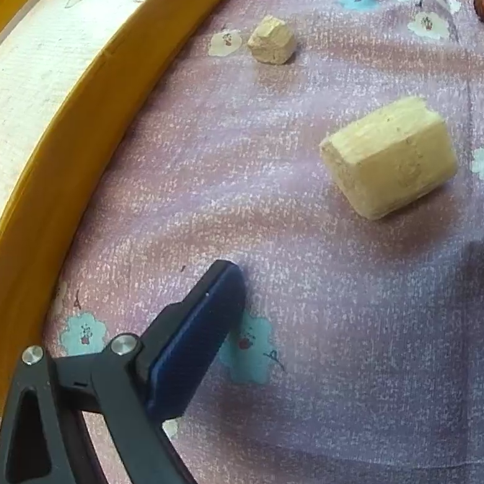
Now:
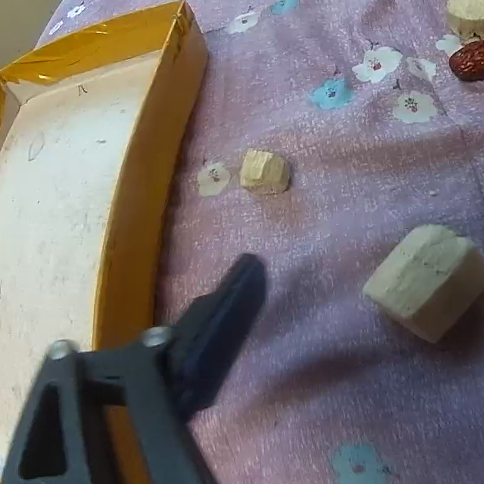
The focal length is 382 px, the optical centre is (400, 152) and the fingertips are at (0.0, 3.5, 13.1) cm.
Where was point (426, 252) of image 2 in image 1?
[393, 111]
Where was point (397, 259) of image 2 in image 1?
[366, 117]
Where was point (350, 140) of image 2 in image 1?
[360, 33]
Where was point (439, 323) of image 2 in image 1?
[384, 191]
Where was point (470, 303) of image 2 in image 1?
[424, 189]
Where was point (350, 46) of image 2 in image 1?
out of view
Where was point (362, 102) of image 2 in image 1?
[382, 8]
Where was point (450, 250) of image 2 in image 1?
[417, 114]
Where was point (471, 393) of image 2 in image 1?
[396, 290]
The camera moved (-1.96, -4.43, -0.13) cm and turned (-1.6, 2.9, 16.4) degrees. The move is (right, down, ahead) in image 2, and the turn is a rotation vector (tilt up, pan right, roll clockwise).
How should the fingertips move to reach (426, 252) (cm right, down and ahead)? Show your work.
Same point in image 1: (393, 111)
Lens distortion: small
Corrected for the turn = (393, 111) rotated by (1.6, -2.9, -16.4) degrees = (361, 107)
Shift in y = 107 - 252 = -145 px
Pixels from centre = 107 - 152 = -45 px
Depth = (focal length * move down - pixels from centre * move ahead) / shift = (382 * (-4.43) - (-45) * (-0.13)) / (-145) = (-1692.26 - 5.85) / (-145) = -1698.11 / (-145) = 11.7 cm
Right of the camera = (x - centre x) * depth / focal length = (426 - 400) * 11.7 / 382 = 0.8 cm
Down from the camera = (y - centre y) * depth / focal length = (252 - 152) * 11.7 / 382 = 3.1 cm
From the fingertips = (right, down, depth) - fingertips = (0.8, 3.1, 11.7) - (0.0, 3.5, 13.1) = (0.8, -0.4, -1.4) cm
Between the fingers? yes
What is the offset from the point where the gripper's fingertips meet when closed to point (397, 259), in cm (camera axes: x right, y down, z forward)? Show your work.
Same point in image 1: (366, 117)
Lens distortion: small
Corrected for the turn = (366, 117) rotated by (1.6, -2.9, -16.4) degrees = (336, 120)
Shift in y = 120 - 259 = -139 px
Pixels from centre = 120 - 152 = -32 px
Depth = (focal length * move down - pixels from centre * move ahead) / shift = (382 * (-4.43) - (-32) * (-0.13)) / (-139) = (-1692.26 - 4.16) / (-139) = -1696.42 / (-139) = 12.2 cm
Right of the camera = (x - centre x) * depth / focal length = (397 - 400) * 12.2 / 382 = -0.1 cm
Down from the camera = (y - centre y) * depth / focal length = (259 - 152) * 12.2 / 382 = 3.4 cm
From the fingertips = (right, down, depth) - fingertips = (-0.1, 3.4, 12.2) - (0.0, 3.5, 13.1) = (-0.1, -0.1, -0.9) cm
Between the fingers? yes
